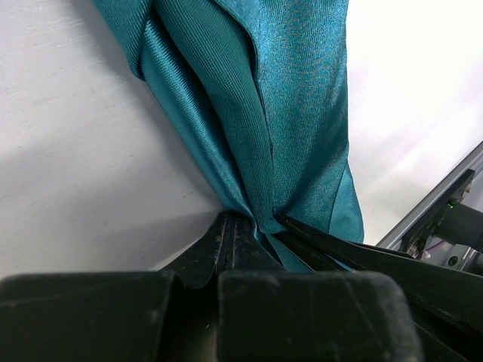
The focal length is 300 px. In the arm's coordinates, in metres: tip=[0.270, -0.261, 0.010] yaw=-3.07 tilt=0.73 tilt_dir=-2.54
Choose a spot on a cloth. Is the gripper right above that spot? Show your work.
Cloth: at (245, 75)
Spot straight below the gripper: (226, 213)
Gap right in the picture ~ -0.003 m
Gap up in the picture ~ 0.071 m
Picture right, in the arm's axes = (cos(yaw), sin(yaw)) = (cos(-3.07), sin(-3.07)) = (-0.997, -0.072)
Picture up, in the arm's axes = (-sin(yaw), cos(yaw)) = (0.072, -0.997)
Move = gap right * picture right + gap up * picture up = -0.003 * (-0.997, -0.072) + 0.071 * (0.072, -0.997) = (0.008, -0.071) m
Goal = tip + move = (0.270, -0.261) + (0.008, -0.071) = (0.278, -0.332) m
Length of the move = sqrt(0.008**2 + (-0.071)**2) = 0.071 m
Lined up (within 0.02 m)? 0.071 >= 0.02, so no
